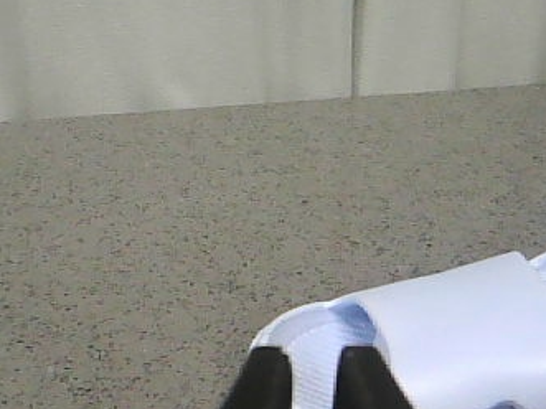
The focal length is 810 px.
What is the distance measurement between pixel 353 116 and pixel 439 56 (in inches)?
4.05

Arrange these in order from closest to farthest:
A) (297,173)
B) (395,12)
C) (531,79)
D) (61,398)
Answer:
1. (61,398)
2. (297,173)
3. (395,12)
4. (531,79)

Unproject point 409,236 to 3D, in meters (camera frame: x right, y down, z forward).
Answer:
(0.080, 0.019, 0.475)

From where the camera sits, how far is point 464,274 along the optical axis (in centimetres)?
34.8

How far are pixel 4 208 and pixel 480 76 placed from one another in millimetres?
413

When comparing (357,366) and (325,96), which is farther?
(325,96)

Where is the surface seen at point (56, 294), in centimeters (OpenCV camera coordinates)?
(-10.7, 4.5, 41.5)

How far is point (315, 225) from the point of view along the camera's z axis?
1.582 feet

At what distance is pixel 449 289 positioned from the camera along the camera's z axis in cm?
33.3

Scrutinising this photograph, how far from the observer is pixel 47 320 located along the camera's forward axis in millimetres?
397

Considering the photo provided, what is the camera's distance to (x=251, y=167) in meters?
0.544

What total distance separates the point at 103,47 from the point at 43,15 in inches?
1.79

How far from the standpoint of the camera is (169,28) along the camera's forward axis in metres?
0.597

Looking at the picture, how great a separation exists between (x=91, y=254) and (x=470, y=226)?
8.71 inches

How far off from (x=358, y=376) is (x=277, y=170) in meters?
0.442

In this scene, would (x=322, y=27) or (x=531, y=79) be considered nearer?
(x=322, y=27)

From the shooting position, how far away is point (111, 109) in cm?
61.8

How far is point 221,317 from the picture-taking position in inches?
15.81

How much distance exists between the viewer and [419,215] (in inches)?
19.53

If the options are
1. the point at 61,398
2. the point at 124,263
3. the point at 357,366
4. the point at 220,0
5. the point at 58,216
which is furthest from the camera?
the point at 220,0

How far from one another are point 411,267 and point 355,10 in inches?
10.30

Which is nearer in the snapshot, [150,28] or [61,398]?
[61,398]

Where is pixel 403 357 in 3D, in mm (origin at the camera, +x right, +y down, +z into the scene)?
(49, 57, 304)
